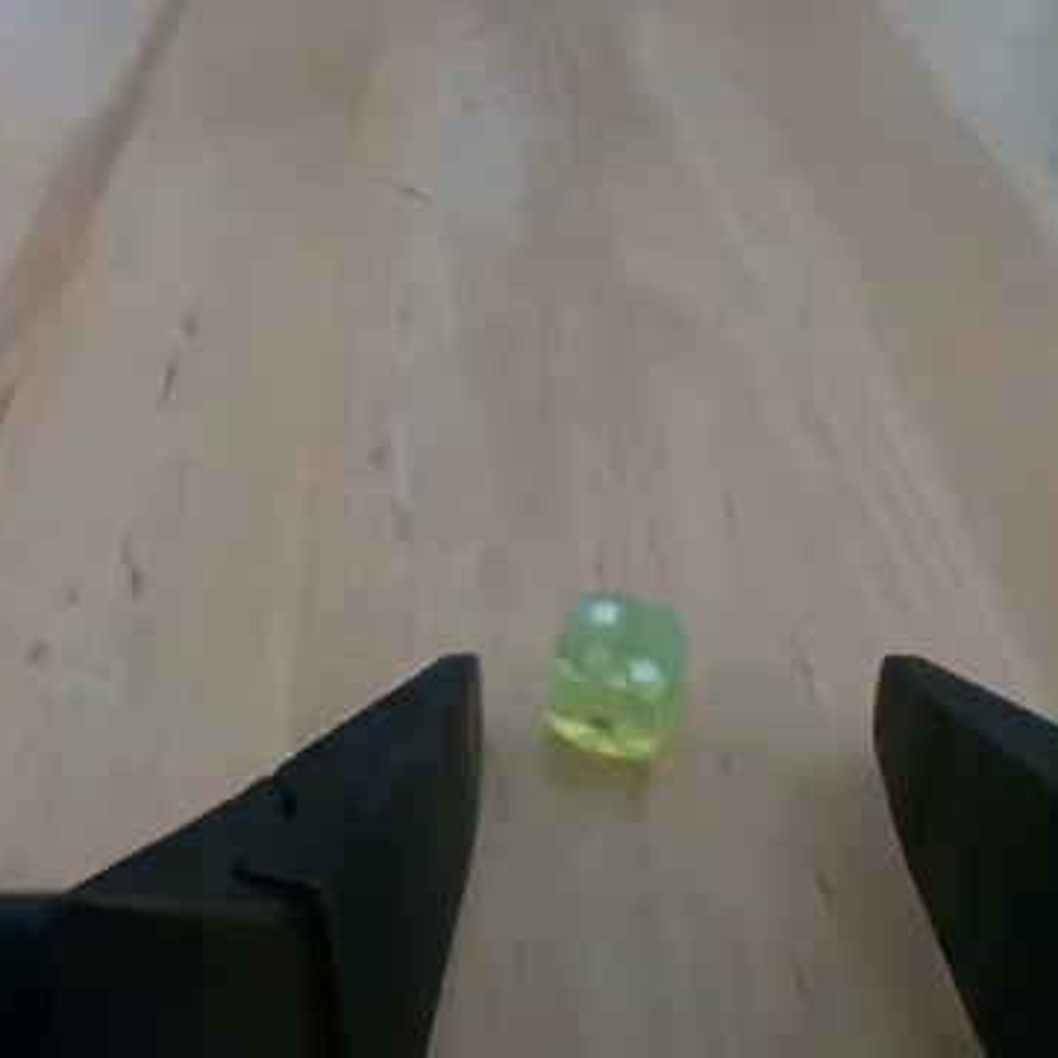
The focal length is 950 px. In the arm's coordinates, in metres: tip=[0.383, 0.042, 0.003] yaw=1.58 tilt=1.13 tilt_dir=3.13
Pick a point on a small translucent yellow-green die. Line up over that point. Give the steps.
Small translucent yellow-green die: at (618, 677)
Where the gripper would land: (674, 691)
Error right in the picture ≈ -0.007 m
Error up in the picture ≈ -0.002 m
Picture right, in the arm's axes = (cos(yaw), sin(yaw)) = (cos(1.58), sin(1.58)) = (-0.009, 1.000)
Picture up, in the arm's axes = (-sin(yaw), cos(yaw)) = (-1.000, -0.009)
Move = error right × picture right + error up × picture up = -0.007 × (-0.009, 1.000) + (-0.002) × (-1.000, -0.009) = (0.002, -0.007) m
Goal = tip + move = (0.383, 0.042) + (0.002, -0.007) = (0.385, 0.035) m
Length of the move = √(0.002² + (-0.007)²) = 0.007 m
Lined up to begin with (within 0.02 m)? 0.007 < 0.02, so yes
